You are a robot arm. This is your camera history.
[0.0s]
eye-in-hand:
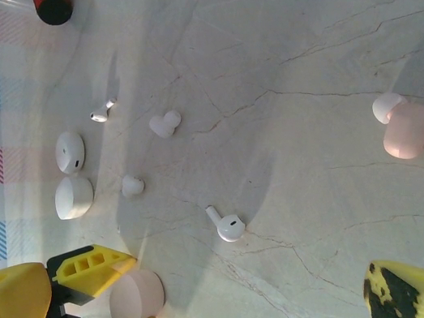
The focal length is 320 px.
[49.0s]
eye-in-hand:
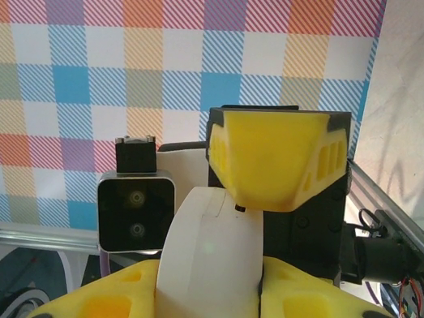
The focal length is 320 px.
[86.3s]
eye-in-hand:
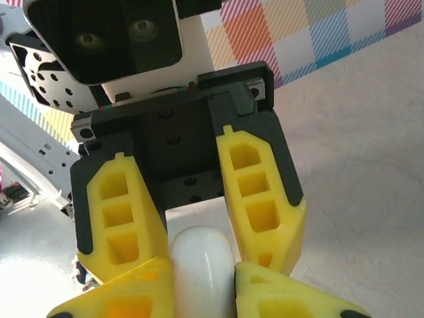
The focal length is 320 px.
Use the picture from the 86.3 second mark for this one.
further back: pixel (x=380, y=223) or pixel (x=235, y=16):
pixel (x=235, y=16)
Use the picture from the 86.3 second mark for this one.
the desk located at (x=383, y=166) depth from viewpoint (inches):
17.8
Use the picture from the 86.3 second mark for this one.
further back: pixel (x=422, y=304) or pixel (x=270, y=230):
pixel (x=422, y=304)
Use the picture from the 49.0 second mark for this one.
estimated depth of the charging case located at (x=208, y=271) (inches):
3.0
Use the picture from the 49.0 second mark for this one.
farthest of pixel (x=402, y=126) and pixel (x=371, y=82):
pixel (x=371, y=82)
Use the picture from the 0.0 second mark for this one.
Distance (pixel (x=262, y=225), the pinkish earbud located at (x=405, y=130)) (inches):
3.6
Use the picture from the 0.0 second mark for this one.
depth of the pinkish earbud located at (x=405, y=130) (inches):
4.8
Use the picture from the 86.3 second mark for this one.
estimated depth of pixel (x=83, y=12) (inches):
3.5
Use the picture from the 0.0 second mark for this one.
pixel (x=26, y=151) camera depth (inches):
21.3
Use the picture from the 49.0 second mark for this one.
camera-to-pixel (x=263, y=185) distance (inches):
3.1
